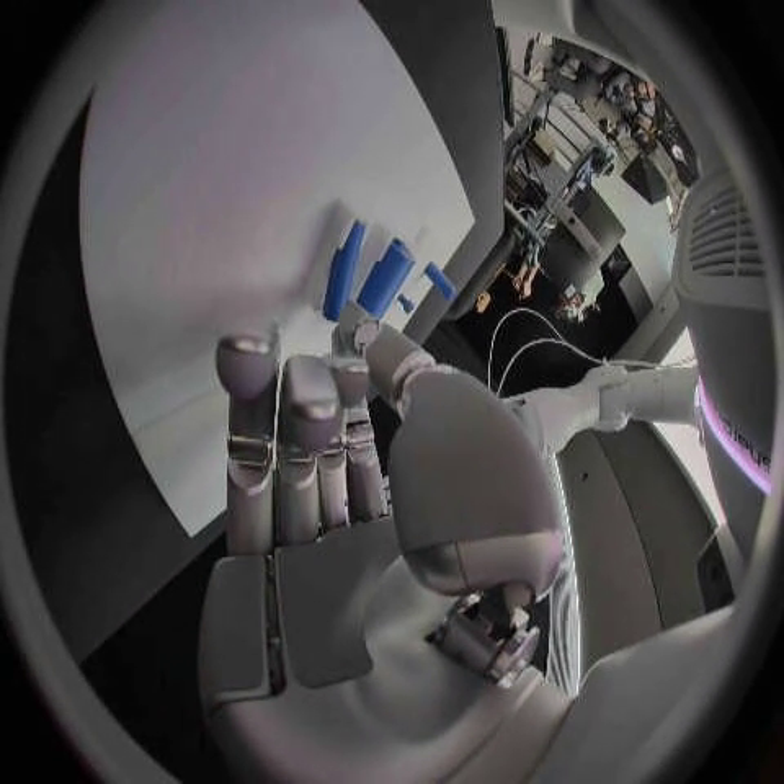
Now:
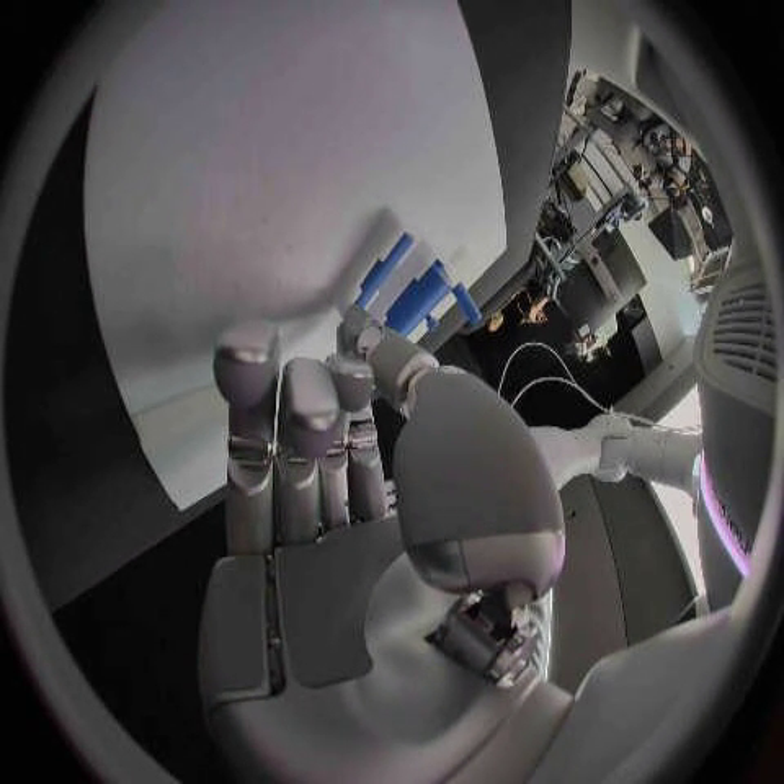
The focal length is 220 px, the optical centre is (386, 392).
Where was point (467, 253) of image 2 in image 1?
[432, 233]
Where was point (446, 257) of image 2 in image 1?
[410, 239]
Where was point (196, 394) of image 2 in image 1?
[193, 405]
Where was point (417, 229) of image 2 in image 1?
[371, 215]
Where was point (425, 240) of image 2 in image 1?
[381, 224]
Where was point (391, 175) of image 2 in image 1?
[336, 169]
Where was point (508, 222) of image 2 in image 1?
[471, 200]
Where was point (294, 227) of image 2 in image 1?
[258, 231]
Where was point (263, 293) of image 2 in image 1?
[239, 295]
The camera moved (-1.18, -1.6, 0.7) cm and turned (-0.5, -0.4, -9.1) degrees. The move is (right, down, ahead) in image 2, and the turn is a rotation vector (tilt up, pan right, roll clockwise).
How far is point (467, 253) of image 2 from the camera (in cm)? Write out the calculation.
In image 1: (432, 233)
Lens distortion: too large to triangulate
Depth ≈ 20.4 cm
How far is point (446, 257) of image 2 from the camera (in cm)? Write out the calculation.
In image 1: (410, 239)
Lens distortion: too large to triangulate
Depth ≈ 17.9 cm
